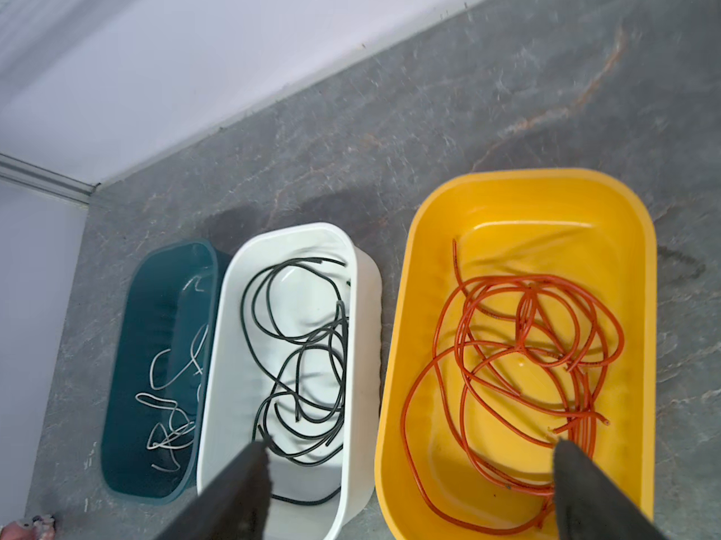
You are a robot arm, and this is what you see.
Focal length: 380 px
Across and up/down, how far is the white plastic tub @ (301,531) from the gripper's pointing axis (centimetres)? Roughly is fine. 9 cm to the left, 24 cm down
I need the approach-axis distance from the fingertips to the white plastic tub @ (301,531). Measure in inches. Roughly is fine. about 4 in
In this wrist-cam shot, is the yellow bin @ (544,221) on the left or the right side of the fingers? right
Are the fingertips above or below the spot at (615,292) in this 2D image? below
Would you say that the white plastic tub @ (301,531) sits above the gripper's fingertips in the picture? no
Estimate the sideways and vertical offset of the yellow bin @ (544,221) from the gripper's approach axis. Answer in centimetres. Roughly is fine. 11 cm to the right, 3 cm down
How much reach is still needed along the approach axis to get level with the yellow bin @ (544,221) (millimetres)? about 220 mm
